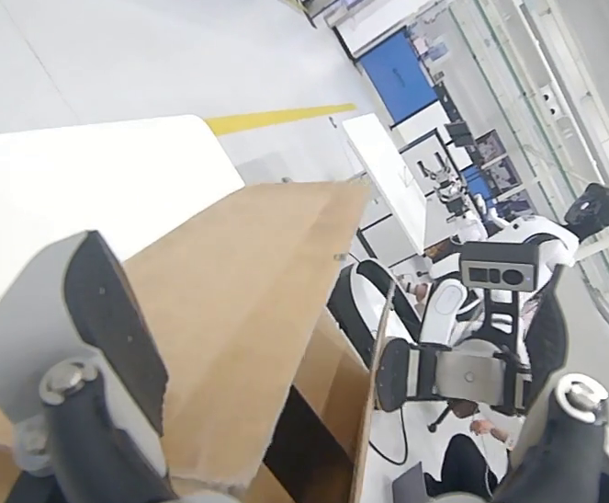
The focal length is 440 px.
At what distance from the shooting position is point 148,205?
530 millimetres

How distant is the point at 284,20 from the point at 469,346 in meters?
4.567

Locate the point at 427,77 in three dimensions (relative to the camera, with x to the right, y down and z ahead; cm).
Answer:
(178.0, -251.7, 621.1)

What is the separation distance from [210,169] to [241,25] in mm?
2974

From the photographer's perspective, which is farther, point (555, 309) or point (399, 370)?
point (399, 370)

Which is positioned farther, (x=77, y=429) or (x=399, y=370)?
(x=399, y=370)

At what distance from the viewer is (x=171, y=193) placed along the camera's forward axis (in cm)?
58.1

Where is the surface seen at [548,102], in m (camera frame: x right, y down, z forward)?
(3.480, -2.128, 5.994)

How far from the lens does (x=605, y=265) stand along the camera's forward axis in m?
5.901

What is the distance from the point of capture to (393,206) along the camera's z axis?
1.696 meters

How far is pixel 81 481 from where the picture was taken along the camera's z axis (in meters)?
0.069

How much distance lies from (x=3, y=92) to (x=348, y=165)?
3.162 meters

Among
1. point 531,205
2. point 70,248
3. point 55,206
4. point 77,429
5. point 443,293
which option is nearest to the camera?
point 77,429

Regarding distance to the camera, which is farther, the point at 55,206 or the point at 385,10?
the point at 385,10

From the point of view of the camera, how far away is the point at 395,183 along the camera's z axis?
1.928 meters

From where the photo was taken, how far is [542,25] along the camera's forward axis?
5.638 m

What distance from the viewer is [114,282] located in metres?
0.103

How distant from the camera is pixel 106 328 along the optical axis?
92 mm

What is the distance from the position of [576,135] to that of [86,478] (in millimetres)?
7222

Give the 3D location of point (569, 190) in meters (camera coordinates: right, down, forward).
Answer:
(3.811, -0.873, 6.076)

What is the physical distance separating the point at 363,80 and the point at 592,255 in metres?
4.143

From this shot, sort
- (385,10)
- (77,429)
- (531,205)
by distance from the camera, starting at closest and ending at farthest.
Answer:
(77,429) → (385,10) → (531,205)

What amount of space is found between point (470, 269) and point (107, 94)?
1619 millimetres
